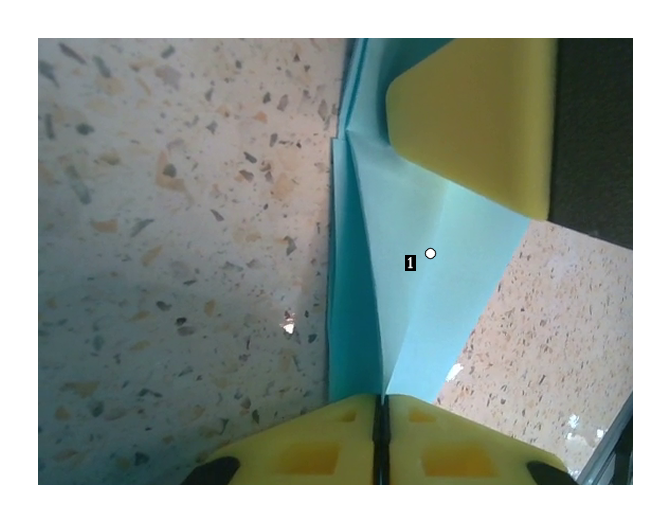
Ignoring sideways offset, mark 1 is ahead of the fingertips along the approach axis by 34 mm.
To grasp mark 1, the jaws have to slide right.
